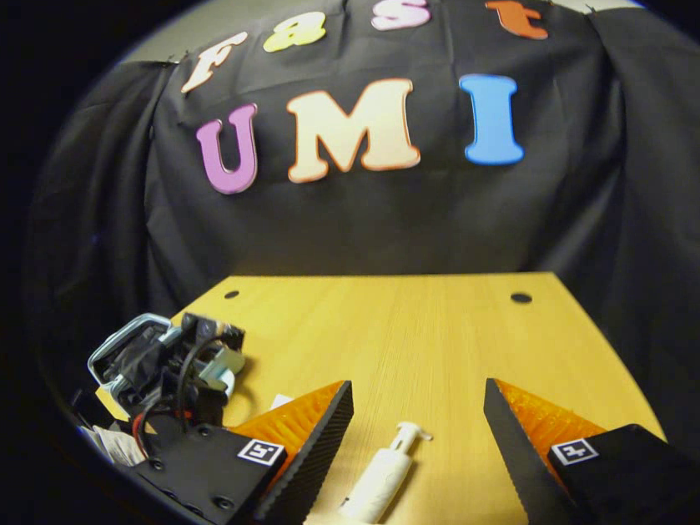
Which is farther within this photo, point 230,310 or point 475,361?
point 230,310

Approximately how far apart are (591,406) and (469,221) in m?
0.584

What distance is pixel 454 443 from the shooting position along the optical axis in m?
0.239

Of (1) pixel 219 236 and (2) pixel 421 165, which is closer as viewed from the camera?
(2) pixel 421 165

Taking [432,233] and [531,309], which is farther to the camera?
[432,233]

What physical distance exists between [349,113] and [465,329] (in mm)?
673

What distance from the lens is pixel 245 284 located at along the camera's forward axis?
0.886m

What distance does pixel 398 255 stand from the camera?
2.486 feet

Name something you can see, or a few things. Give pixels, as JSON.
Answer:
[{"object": "suitcase", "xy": [129, 341]}, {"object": "pump bottle", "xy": [383, 477]}]

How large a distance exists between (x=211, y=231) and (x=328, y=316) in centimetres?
61.7

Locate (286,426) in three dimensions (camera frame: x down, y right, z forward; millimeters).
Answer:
(81, -35, 97)

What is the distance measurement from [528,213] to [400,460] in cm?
70.5

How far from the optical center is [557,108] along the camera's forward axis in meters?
0.439

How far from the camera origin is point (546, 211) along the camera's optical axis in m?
0.566

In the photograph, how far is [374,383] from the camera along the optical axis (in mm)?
380

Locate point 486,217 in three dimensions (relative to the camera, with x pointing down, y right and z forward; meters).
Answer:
(-0.143, 0.360, 0.637)

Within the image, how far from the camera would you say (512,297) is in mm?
544

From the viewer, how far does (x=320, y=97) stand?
0.619 metres
